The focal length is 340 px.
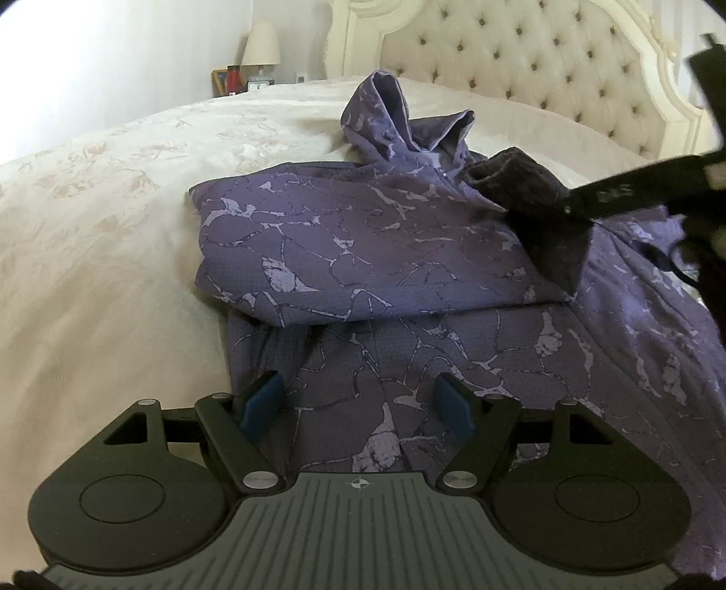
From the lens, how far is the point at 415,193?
0.934ft

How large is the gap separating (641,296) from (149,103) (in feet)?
5.390

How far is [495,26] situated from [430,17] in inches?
9.94

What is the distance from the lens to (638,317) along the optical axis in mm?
193

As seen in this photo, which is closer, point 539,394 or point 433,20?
point 539,394

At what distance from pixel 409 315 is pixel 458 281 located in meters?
0.040

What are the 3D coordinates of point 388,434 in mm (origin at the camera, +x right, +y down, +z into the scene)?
(11, 52, 124)

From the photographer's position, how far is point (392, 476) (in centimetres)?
6.2

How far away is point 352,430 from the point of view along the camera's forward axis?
0.406 ft

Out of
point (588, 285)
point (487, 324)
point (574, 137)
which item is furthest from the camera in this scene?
point (574, 137)

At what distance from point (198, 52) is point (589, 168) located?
62.25 inches

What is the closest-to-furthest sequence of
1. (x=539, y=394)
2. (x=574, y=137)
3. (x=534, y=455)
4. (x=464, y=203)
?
1. (x=534, y=455)
2. (x=539, y=394)
3. (x=464, y=203)
4. (x=574, y=137)

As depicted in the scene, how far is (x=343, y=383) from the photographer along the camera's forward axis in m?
0.141

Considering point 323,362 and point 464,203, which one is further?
point 464,203

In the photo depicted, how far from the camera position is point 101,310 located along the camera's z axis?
14.2cm

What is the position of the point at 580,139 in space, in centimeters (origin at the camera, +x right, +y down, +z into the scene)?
(65.4, -47.8, 75.5)

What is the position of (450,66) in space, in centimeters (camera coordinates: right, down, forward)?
(34.1, -88.3, 101.5)

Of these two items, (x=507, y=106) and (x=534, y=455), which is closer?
(x=534, y=455)

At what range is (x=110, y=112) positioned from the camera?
908 mm

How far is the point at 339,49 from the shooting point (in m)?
1.134

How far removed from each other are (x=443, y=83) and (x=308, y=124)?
0.879 metres

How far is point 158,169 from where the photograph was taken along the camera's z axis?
11.64 inches

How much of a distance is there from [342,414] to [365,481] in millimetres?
70
